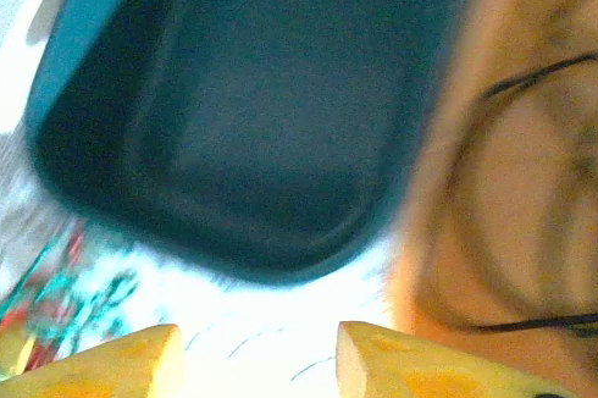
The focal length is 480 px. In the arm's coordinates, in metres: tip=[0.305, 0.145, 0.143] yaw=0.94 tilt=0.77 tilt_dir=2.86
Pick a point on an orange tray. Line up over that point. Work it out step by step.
Orange tray: pixel (544, 189)
Spot straight below the gripper: (348, 318)
Offset right in the picture ≈ 0.085 m
Offset up in the picture ≈ 0.050 m
Picture right, in the arm's axes = (cos(yaw), sin(yaw)) = (cos(0.94), sin(0.94)) = (0.590, 0.808)
Picture up, in the arm's axes = (-sin(yaw), cos(yaw)) = (-0.808, 0.590)
Move = offset right × picture right + offset up × picture up = 0.085 × (0.590, 0.808) + 0.050 × (-0.808, 0.590) = (0.010, 0.098) m
Target = tip + move = (0.305, 0.145) + (0.010, 0.098) = (0.315, 0.243) m
Length of the move = √(0.010² + 0.098²) = 0.099 m
Lined up before moving (within 0.02 m)? 0.099 ≥ 0.02, so no
